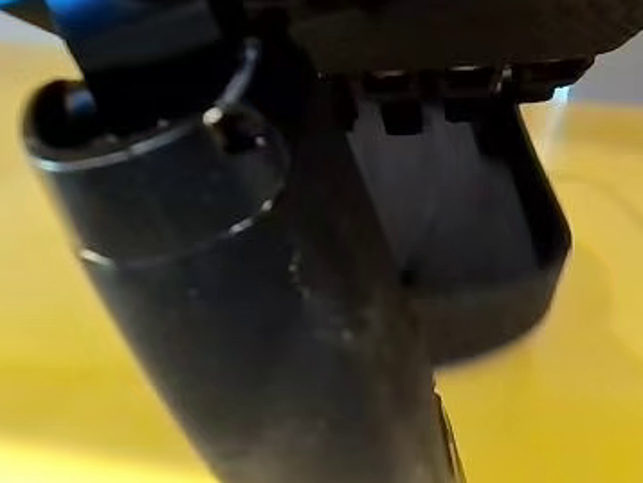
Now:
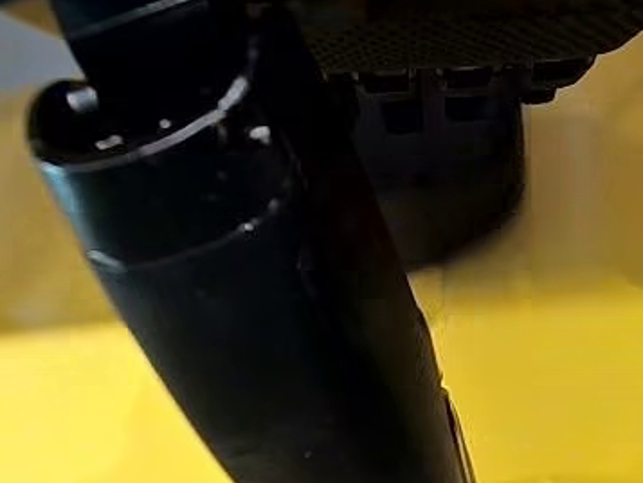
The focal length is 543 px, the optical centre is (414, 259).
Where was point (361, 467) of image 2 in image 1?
on the gripper
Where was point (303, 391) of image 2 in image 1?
on the gripper
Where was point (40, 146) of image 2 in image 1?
on the gripper
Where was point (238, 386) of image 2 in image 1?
on the gripper
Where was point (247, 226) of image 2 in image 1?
on the gripper
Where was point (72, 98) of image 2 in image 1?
on the gripper
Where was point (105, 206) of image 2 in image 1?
on the gripper
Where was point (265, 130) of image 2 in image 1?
on the gripper
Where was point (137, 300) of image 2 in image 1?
on the gripper
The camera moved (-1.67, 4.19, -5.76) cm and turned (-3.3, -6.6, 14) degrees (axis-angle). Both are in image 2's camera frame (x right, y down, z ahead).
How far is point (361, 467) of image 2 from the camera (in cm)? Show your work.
Match in image 1: it moves with the camera, so can't triangulate
Estimated depth ≈ 6.8 cm
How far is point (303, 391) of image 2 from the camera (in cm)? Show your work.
Match in image 1: it moves with the camera, so can't triangulate
Estimated depth ≈ 6.2 cm
